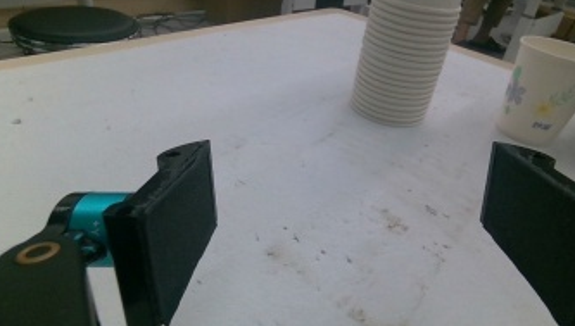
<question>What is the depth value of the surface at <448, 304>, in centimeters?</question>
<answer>Roughly 17.6 cm.</answer>
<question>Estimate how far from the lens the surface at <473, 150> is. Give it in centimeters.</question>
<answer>Roughly 30.5 cm.</answer>
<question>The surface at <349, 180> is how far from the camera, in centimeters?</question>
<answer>Roughly 25.2 cm.</answer>
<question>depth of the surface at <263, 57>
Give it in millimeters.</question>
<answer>Roughly 430 mm.</answer>
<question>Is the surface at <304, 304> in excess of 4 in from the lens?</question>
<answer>Yep.</answer>
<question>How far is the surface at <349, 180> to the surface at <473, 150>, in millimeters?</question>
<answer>Roughly 128 mm.</answer>
